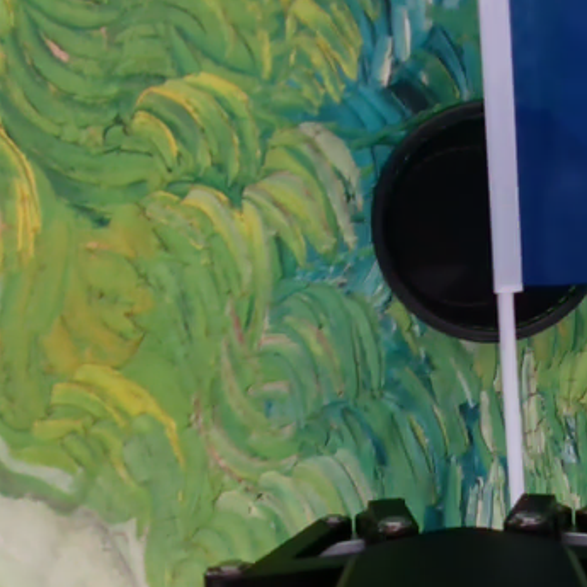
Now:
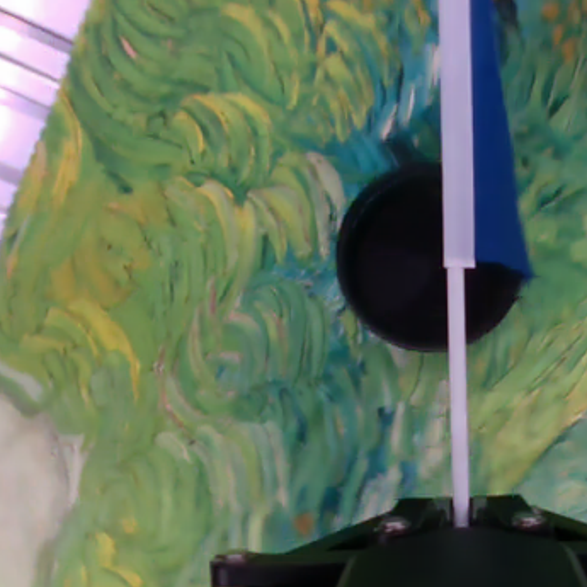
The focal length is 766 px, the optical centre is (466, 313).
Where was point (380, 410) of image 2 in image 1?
[461, 406]
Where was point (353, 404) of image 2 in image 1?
[428, 406]
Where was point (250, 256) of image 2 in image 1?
[266, 265]
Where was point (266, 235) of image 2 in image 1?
[278, 236]
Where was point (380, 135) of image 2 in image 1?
[380, 81]
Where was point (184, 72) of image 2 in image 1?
[130, 63]
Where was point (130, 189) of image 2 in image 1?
[105, 220]
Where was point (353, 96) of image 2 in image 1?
[335, 41]
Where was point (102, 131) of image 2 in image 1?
[55, 159]
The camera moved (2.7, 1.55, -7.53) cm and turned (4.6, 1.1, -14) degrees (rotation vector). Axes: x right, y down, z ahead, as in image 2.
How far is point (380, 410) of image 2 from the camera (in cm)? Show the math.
Match in image 1: (461, 406)
Lens distortion: small
Without the rotation = (461, 406) rotated by (-4.6, -1.1, 14) degrees = (416, 463)
Parallax in y = 463 - 410 = 53 px
Pixels from centre = 463 - 313 = 150 px
Depth = (focal length × move down - pixels from centre × move ahead) / parallax = (766 × 1.55 - 150 × (-7.53)) / 53 = (1187.3 - (-1129.5)) / 53 = 2316.8 / 53 = 43.7 cm
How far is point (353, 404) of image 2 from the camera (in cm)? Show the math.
Match in image 1: (428, 406)
Lens distortion: small
Without the rotation = (428, 406) rotated by (-4.6, -1.1, 14) degrees = (384, 455)
Parallax in y = 455 - 404 = 51 px
Pixels from centre = 455 - 313 = 142 px
Depth = (focal length × move down - pixels from centre × move ahead) / parallax = (766 × 1.55 - 142 × (-7.53)) / 51 = (1187.3 - (-1069.26)) / 51 = 2256.56 / 51 = 44.2 cm
